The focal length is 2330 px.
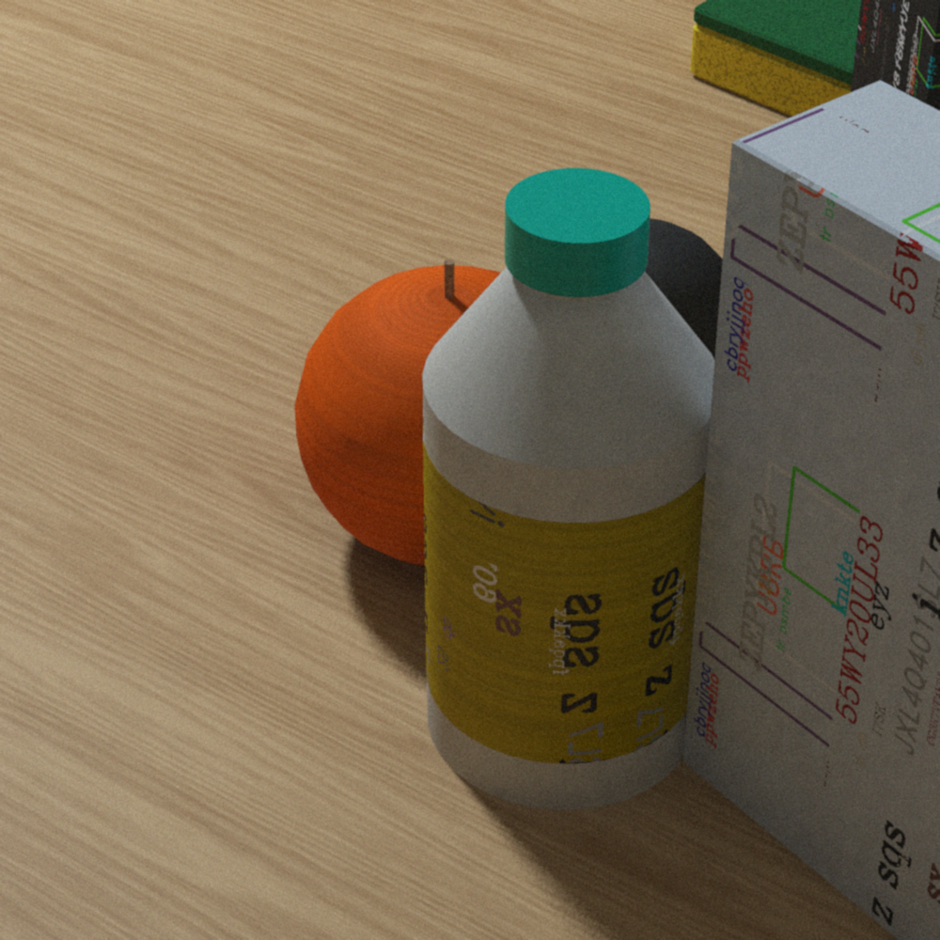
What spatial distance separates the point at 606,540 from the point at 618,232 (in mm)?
67

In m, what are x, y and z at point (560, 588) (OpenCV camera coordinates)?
(0.020, 0.026, 0.501)

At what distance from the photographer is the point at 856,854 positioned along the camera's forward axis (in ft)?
1.67

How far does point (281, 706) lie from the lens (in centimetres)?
57.0

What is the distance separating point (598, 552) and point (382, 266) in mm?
253

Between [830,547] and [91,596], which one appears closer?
[830,547]

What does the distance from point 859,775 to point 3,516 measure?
0.25 meters

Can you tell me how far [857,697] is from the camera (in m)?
0.49

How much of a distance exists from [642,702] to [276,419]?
0.585 ft

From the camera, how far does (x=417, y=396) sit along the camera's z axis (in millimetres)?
564

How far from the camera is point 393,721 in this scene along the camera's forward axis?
56.6 cm

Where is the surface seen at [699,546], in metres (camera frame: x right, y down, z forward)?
(0.051, 0.017, 0.516)

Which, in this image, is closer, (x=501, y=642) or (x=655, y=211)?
(x=501, y=642)

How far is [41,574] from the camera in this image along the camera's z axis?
0.61 metres

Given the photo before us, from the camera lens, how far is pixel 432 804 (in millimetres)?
543

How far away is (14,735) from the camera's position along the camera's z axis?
0.56 m

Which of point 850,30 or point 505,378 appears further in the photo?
point 850,30
